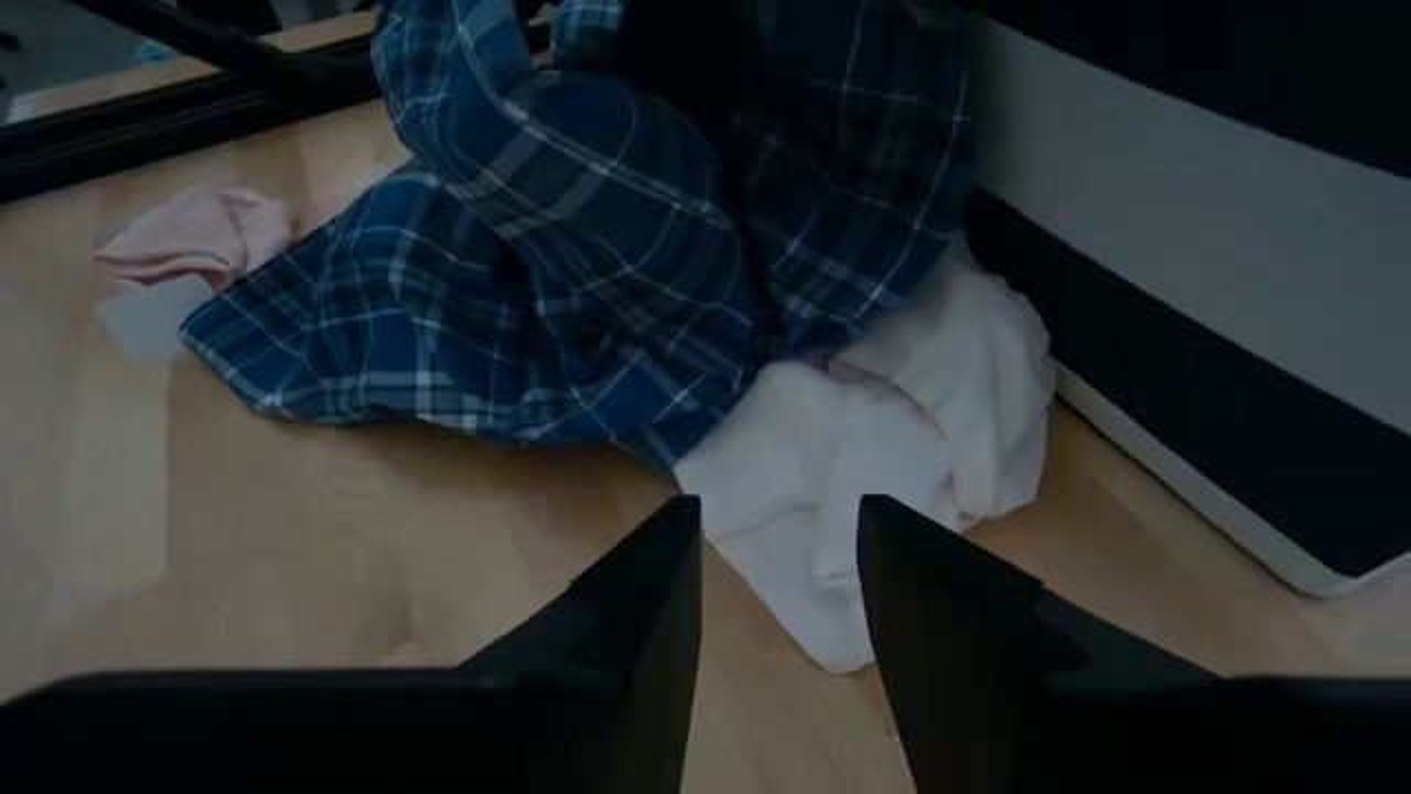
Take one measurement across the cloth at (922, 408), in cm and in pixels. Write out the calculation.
Actual size ≈ 14.0 cm
Endpoints: (750, 581), (1026, 305)
Size in the image = √((1026 - 750)² + (581 - 305)²) = 390 px
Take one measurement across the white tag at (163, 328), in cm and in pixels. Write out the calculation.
Actual size ≈ 3.5 cm
Endpoints: (150, 288), (172, 355)
Size in the image = √((172 - 150)² + (355 - 288)²) = 71 px
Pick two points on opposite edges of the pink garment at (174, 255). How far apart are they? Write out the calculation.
Actual size ≈ 9.4 cm
Endpoints: (122, 286), (272, 200)
Size in the image = √((272 - 122)² + (286 - 200)²) = 173 px
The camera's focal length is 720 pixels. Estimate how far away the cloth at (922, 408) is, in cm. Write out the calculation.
Distance = focal length × actual size / size in the image = 720 × 14.0 / 390 = 25.8 cm
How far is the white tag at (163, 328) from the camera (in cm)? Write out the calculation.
Distance = focal length × actual size / size in the image = 720 × 3.5 / 71 = 35.5 cm
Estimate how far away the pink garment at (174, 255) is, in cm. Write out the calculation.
Distance = focal length × actual size / size in the image = 720 × 9.4 / 173 = 39.1 cm
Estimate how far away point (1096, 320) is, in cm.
25.9
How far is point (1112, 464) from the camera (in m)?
0.288
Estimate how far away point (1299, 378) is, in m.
0.203
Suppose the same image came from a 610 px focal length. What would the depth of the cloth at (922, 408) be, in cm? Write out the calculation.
Distance = focal length × actual size / size in the image = 610 × 14.0 / 390 = 21.9 cm
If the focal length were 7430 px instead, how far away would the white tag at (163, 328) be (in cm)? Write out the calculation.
Distance = focal length × actual size / size in the image = 7430 × 3.5 / 71 = 366.3 cm
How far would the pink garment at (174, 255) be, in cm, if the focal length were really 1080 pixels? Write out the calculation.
Distance = focal length × actual size / size in the image = 1080 × 9.4 / 173 = 58.7 cm
